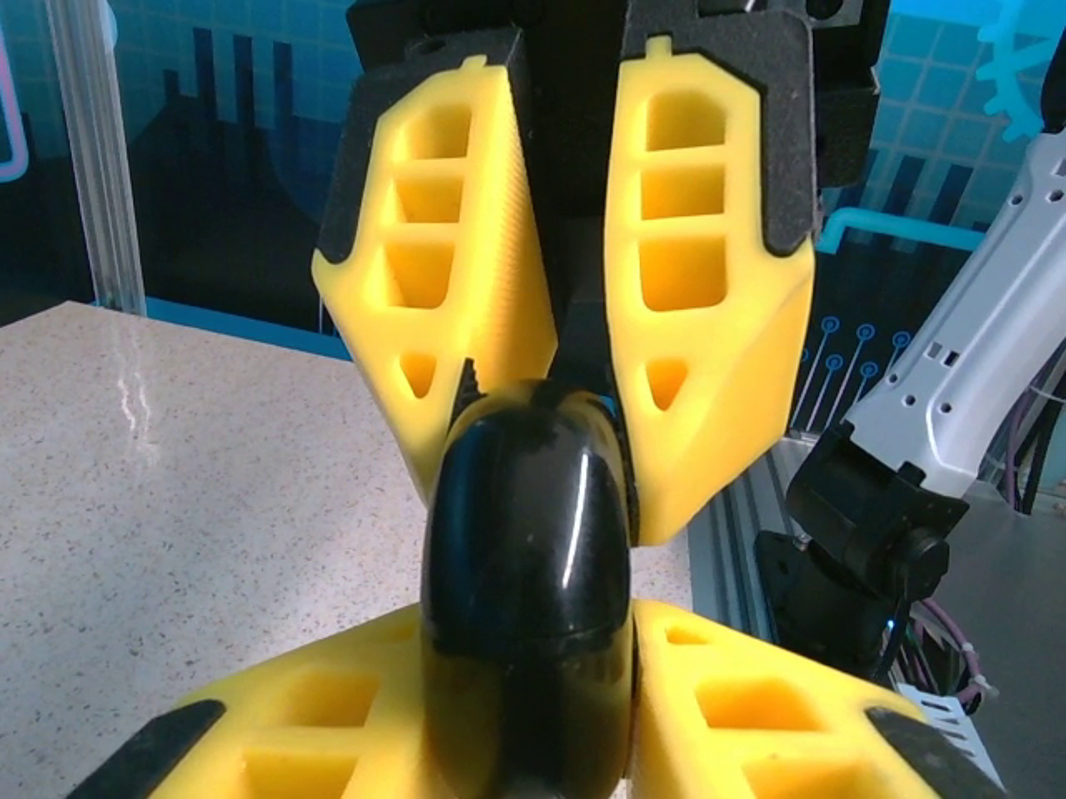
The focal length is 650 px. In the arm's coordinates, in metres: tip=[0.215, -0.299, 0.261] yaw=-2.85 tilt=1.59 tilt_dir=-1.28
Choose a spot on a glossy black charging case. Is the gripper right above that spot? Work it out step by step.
Glossy black charging case: pixel (530, 566)
Going straight down, the gripper lands at: (541, 636)
Gap right in the picture ≈ -0.006 m
Gap up in the picture ≈ -0.024 m, after correcting for the viewing angle (in raw pixels, the point is above the landing spot)
Picture right, in the arm's axes = (cos(yaw), sin(yaw)) = (cos(-2.85), sin(-2.85)) = (-0.958, -0.287)
Picture up, in the arm's axes = (-sin(yaw), cos(yaw)) = (0.287, -0.958)
Move = gap right × picture right + gap up × picture up = -0.006 × (-0.958, -0.287) + (-0.024) × (0.287, -0.958) = (-0.001, 0.025) m
New position = tip + move = (0.215, -0.299) + (-0.001, 0.025) = (0.214, -0.274) m
Length of the move = √((-0.001)² + 0.025²) = 0.025 m
Lined up (within 0.02 m)? 0.025 ≥ 0.02, so no
